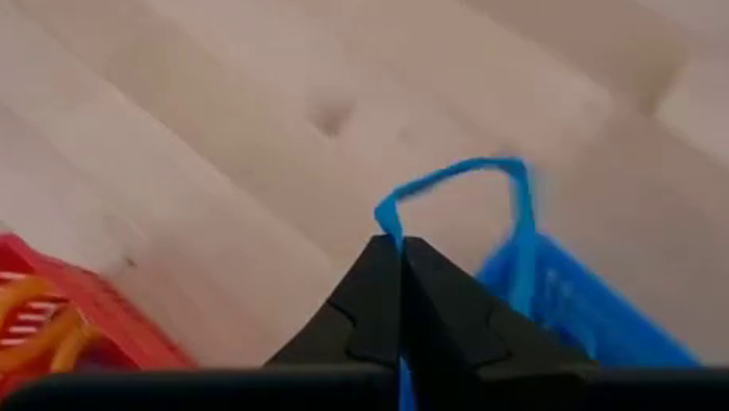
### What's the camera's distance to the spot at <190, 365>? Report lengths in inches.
about 9.3 in

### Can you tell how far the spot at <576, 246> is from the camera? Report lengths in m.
about 0.229 m

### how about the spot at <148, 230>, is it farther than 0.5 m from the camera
no

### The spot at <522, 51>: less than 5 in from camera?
no

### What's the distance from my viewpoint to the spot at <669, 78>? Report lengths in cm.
about 23.3 cm

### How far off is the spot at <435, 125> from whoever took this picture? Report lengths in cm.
about 24.4 cm

